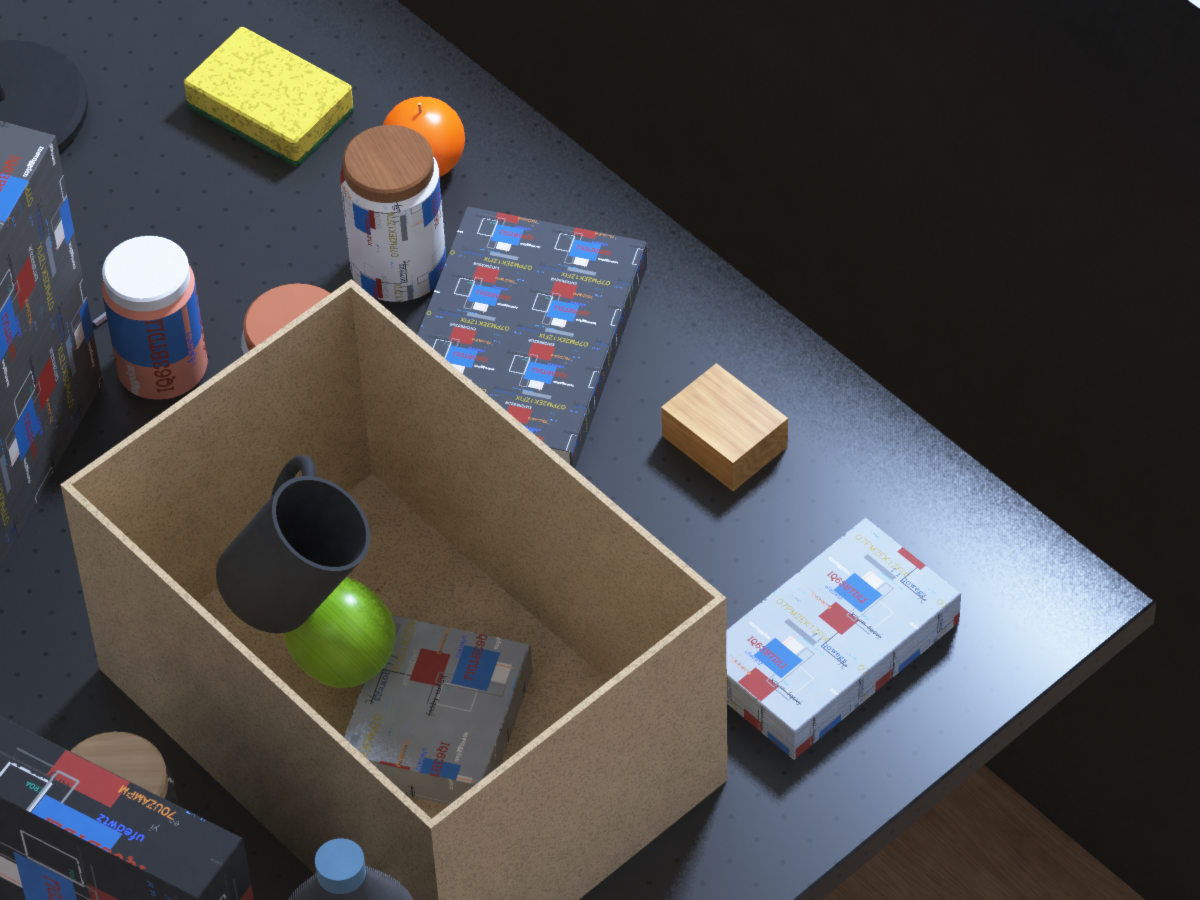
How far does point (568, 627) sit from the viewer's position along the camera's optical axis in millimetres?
3056

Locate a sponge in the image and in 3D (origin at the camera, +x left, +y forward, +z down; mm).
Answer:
(269, 96), at (260, 3370, -278)

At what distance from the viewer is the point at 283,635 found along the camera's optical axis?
309.0cm

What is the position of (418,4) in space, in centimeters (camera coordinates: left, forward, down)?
(16.6, 392.7, -40.8)

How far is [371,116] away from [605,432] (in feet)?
1.212

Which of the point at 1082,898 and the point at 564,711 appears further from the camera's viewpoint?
the point at 1082,898

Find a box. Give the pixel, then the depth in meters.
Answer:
[440, 708], 3.005 meters

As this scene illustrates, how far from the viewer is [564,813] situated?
2.855 m

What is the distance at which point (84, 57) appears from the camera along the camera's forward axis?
3.443m

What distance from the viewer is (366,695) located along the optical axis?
301.3cm

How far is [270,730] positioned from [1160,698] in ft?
3.336

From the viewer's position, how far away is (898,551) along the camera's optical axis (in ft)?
10.101

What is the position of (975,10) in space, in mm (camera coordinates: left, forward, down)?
(-281, 3212, -329)

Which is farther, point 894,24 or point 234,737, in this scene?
point 894,24

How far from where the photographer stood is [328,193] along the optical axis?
3348 mm

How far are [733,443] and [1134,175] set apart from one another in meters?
0.359

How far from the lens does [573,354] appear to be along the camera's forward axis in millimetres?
3208

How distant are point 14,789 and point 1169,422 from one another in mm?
1059

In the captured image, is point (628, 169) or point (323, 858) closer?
point (323, 858)
